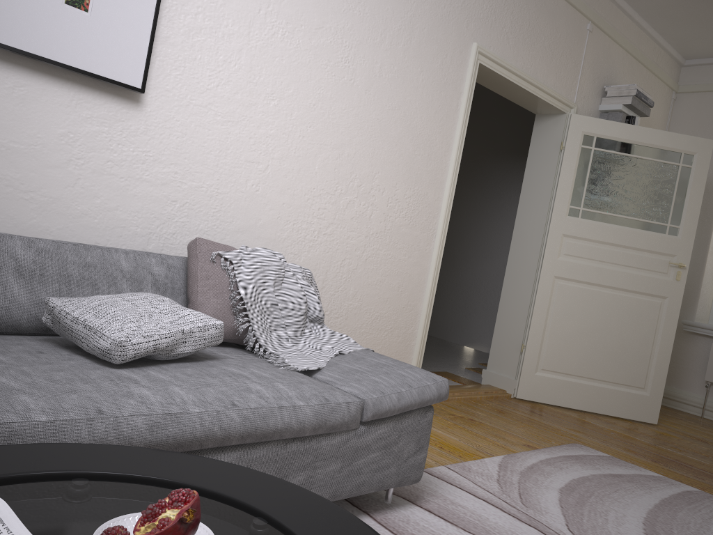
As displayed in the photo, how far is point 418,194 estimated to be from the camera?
3.66 meters

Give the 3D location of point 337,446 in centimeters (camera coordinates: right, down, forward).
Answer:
(-14, 55, 191)

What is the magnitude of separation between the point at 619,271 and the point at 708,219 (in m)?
1.59

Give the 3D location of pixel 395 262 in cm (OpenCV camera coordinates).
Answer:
(9, -3, 361)

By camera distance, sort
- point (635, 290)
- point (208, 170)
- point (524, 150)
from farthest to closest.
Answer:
point (524, 150), point (635, 290), point (208, 170)

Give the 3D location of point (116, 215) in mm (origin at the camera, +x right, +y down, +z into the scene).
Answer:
(-1064, -211, 2480)

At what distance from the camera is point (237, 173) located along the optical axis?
2.82m

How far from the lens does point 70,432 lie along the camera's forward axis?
134 cm

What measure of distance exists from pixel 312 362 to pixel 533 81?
290 cm

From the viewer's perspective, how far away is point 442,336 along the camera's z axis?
24.8 feet

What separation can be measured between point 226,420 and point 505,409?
2.96 meters

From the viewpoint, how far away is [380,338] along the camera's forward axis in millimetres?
3622

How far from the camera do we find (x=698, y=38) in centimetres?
530

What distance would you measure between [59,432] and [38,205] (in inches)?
49.6

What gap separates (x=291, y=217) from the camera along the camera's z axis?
3.06 metres

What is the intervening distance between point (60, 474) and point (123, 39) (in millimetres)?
1830

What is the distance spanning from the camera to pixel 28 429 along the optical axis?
129cm

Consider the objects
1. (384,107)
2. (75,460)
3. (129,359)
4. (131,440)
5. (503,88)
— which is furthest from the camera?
(503,88)

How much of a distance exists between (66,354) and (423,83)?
2488mm

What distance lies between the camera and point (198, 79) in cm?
263

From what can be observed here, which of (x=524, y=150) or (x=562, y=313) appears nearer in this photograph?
(x=562, y=313)

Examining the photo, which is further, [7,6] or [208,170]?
[208,170]
